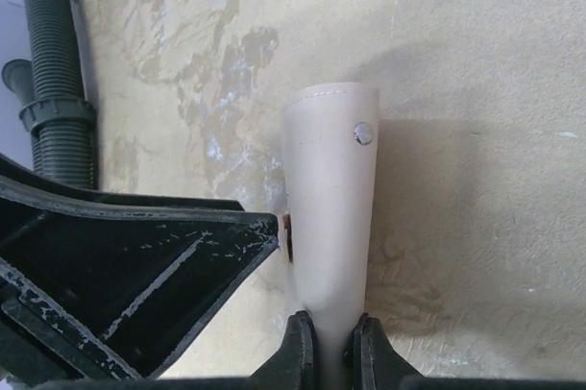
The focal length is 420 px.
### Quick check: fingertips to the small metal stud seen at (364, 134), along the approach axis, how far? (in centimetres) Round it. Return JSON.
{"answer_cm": 3}

